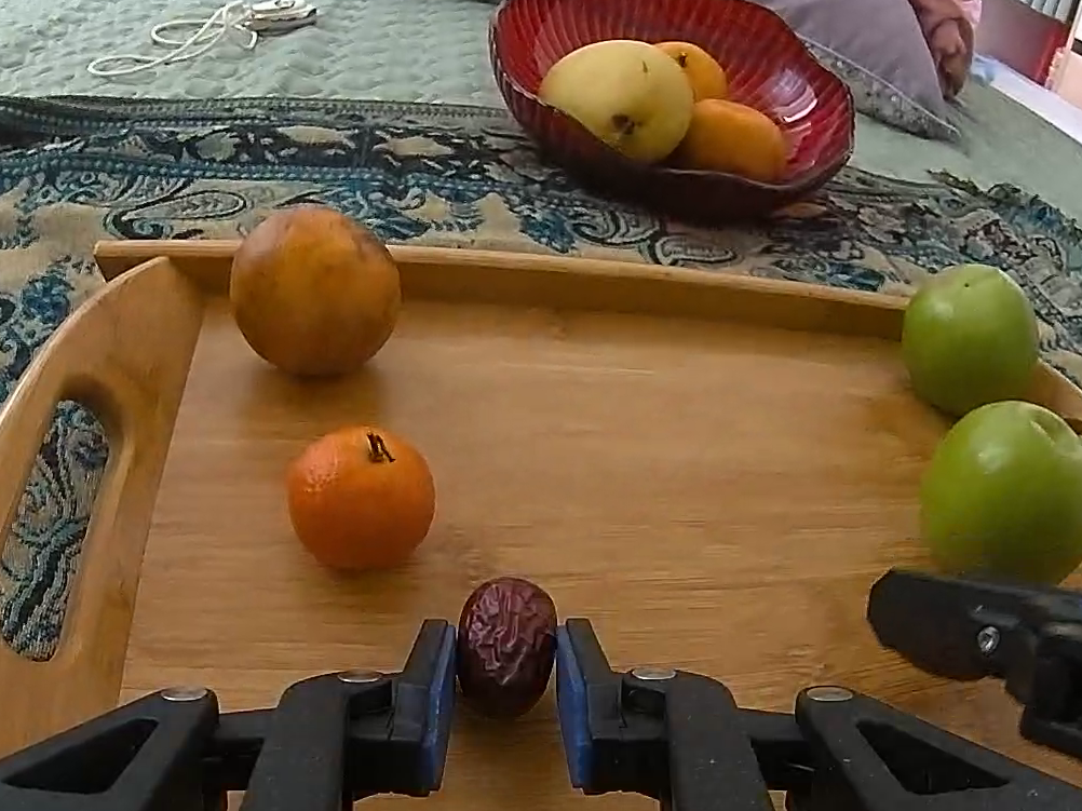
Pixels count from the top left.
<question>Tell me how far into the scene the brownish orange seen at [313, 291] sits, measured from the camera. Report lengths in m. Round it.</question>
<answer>around 0.21 m</answer>
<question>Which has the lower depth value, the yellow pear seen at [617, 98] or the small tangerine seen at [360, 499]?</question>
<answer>the small tangerine</answer>
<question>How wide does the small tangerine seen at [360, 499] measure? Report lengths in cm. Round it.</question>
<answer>around 3 cm</answer>
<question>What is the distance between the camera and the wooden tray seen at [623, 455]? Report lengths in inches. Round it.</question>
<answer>around 9 in</answer>
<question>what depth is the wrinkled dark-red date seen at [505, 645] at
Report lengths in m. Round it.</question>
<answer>around 0.14 m</answer>
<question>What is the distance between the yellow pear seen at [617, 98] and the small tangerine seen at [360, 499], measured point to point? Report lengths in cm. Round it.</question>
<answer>around 27 cm</answer>
